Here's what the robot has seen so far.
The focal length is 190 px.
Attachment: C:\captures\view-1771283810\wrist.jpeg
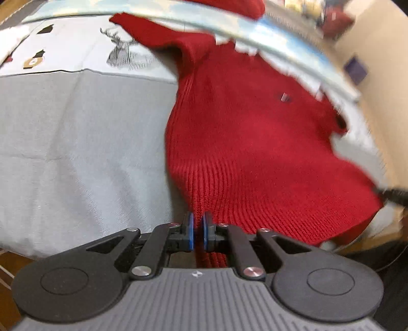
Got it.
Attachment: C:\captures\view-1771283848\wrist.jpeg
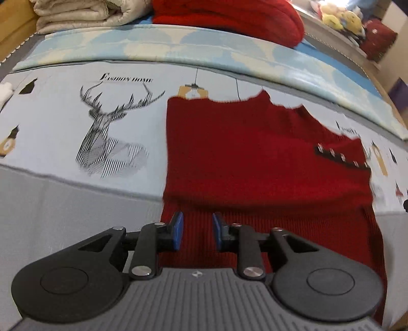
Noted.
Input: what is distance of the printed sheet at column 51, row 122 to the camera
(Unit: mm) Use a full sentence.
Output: From the lens, the printed sheet at column 51, row 122 is about 276 millimetres away.
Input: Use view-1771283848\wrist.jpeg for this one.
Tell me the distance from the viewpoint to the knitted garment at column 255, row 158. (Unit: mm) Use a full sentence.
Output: The camera is separated from the knitted garment at column 255, row 158 by 284 millimetres.
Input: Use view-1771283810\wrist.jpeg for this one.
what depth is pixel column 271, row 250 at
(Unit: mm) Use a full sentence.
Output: From the look of it, pixel column 271, row 250 is 78 millimetres from the camera.
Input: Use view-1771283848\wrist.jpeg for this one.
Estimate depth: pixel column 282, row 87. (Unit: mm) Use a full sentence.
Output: The z-distance from the camera to pixel column 282, row 87 is 438 millimetres.
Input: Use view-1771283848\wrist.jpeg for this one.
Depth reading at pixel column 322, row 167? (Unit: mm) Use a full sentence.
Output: The range from the camera to pixel column 322, row 167 is 299 millimetres.
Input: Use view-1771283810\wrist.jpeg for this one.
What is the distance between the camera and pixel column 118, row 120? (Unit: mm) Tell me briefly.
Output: The scene depth at pixel column 118, row 120 is 323 millimetres.
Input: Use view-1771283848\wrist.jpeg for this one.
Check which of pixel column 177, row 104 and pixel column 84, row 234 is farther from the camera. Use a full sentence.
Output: Of pixel column 177, row 104 and pixel column 84, row 234, the more remote from the camera is pixel column 177, row 104.
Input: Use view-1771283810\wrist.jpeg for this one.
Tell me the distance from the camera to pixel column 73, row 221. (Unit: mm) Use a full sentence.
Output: The camera's distance to pixel column 73, row 221 comes out to 225 millimetres.
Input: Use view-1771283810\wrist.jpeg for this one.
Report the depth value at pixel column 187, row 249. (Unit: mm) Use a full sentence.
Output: The distance between the lens and pixel column 187, row 249 is 102 millimetres.
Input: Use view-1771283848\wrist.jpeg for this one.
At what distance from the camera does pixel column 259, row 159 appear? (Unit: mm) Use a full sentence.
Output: The camera is separated from pixel column 259, row 159 by 284 millimetres.
